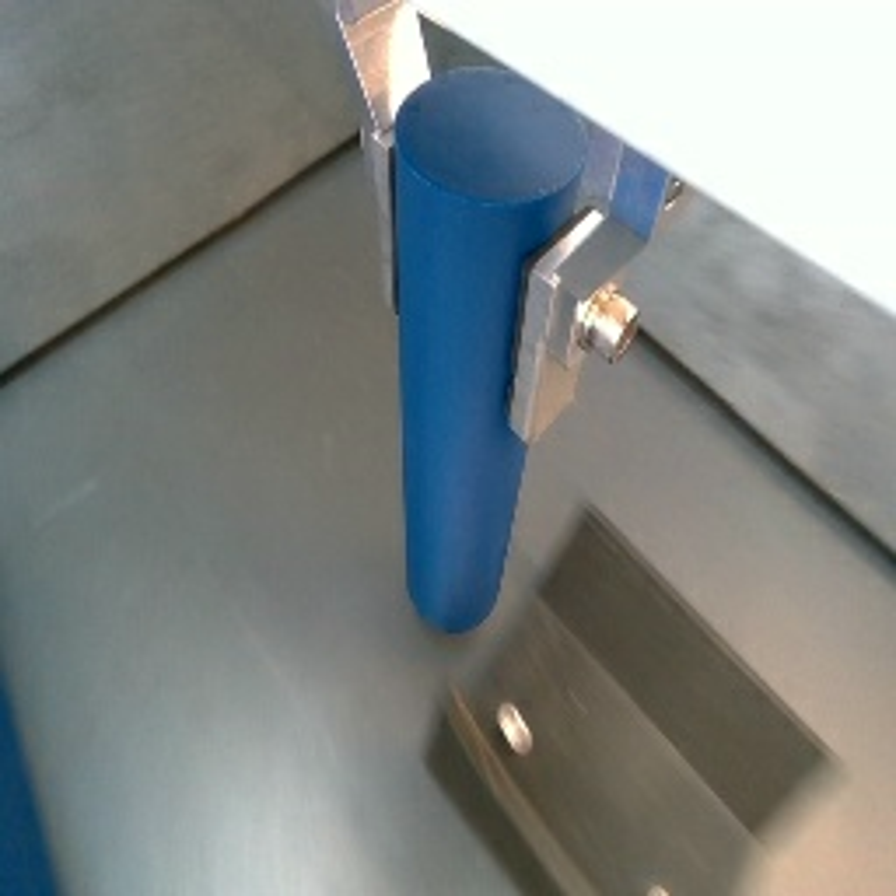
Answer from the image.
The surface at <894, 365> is five centimetres above the tabletop.
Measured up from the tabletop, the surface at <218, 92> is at five centimetres.
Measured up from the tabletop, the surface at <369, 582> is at zero centimetres.
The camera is twenty-four centimetres above the tabletop.
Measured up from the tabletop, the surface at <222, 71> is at five centimetres.
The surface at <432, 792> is zero centimetres above the tabletop.
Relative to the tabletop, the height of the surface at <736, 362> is two centimetres.
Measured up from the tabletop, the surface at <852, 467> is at two centimetres.
